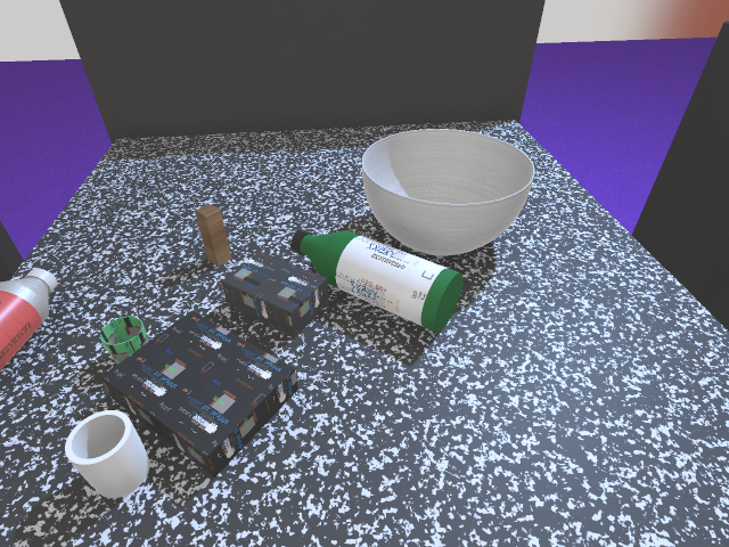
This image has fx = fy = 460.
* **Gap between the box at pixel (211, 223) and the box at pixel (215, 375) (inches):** 4.5 inches
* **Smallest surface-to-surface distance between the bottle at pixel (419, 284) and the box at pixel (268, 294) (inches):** 0.3 inches
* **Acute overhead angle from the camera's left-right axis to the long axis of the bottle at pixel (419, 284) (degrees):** 34 degrees
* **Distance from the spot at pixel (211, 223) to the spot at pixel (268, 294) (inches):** 5.3 inches
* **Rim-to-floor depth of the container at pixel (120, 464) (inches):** 2.1 inches
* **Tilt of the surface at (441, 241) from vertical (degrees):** 23 degrees
